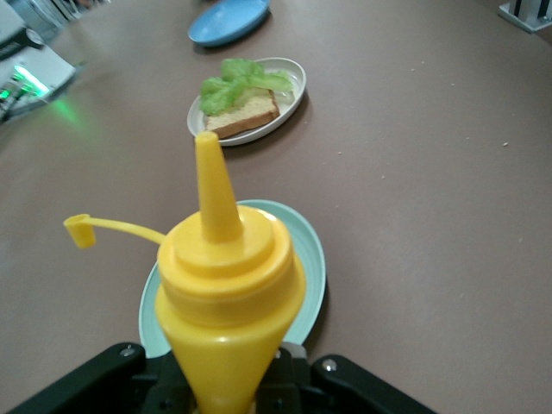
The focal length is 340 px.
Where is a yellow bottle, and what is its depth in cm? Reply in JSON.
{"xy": [230, 293], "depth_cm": 8.7}
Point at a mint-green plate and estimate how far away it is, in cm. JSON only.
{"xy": [307, 245], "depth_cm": 33.1}
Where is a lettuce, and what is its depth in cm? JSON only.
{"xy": [242, 73], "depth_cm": 53.3}
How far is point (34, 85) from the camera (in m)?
0.883
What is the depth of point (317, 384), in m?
0.107
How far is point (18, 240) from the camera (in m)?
0.550
